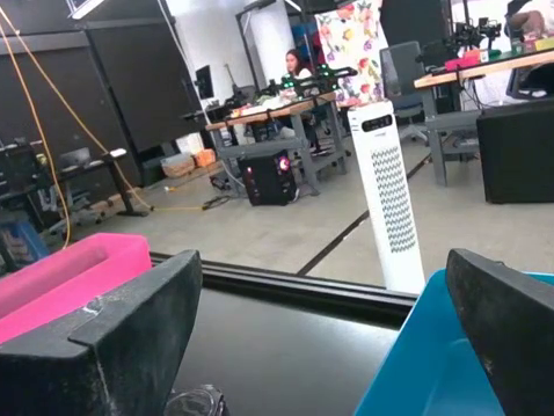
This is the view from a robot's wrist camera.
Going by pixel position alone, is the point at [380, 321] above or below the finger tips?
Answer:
below
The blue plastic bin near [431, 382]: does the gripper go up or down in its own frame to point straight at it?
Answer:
down
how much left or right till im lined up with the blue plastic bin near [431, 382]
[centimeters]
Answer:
right by 9.1
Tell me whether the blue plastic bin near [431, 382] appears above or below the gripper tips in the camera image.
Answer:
below
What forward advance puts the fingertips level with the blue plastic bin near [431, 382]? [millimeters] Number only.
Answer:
122
